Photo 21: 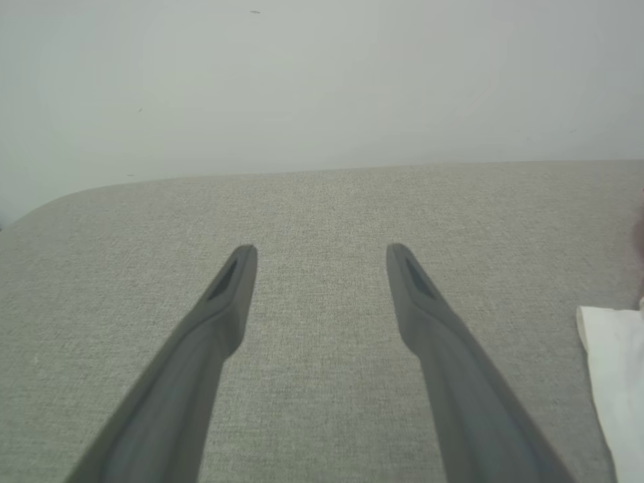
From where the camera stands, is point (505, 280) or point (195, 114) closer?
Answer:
Point (505, 280)
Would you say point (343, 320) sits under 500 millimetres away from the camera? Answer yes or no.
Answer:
Yes
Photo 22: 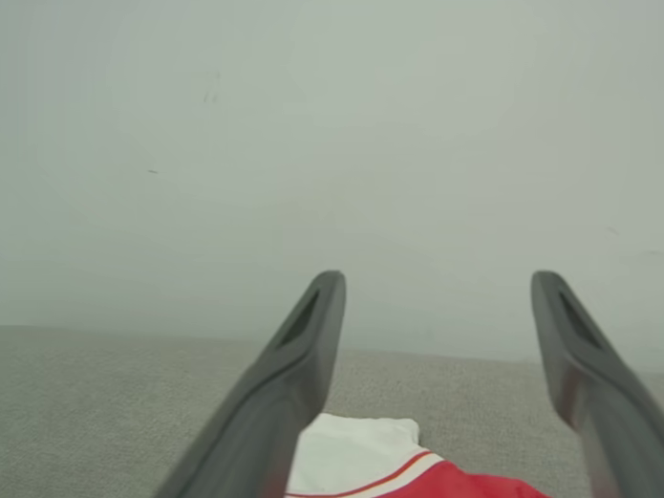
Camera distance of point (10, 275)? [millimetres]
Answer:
878 millimetres
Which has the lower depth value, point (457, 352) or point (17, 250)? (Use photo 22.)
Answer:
Point (457, 352)
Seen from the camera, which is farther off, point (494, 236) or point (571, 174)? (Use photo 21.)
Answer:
Point (571, 174)
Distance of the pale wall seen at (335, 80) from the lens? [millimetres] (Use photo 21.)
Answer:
485 millimetres
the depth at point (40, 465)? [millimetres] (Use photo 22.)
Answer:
362 millimetres
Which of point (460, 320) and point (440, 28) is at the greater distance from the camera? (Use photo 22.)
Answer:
Point (460, 320)
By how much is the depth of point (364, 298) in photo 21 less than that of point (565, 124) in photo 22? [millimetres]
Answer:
280 millimetres
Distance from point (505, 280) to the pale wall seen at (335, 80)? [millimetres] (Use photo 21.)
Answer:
395 millimetres
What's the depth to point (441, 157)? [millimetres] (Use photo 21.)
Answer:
550 millimetres
